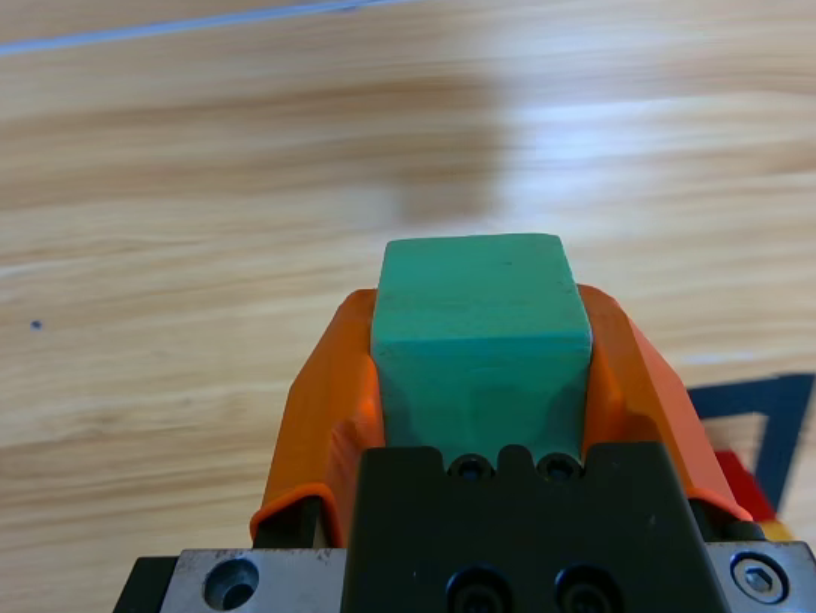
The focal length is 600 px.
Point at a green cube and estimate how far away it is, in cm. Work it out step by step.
Position in the image: (478, 341)
Edge pixels: (372, 354), (590, 344)
Size in the image = √((590 - 372)² + (354 - 344)²) = 218 px
Real size ≈ 4.0 cm
Distance from the camera = focal length · real size / size in the image = 600 · 4.0 / 218 = 11.0 cm
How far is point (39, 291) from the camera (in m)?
0.20
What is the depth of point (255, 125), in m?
0.18
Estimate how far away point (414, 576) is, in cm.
6.5
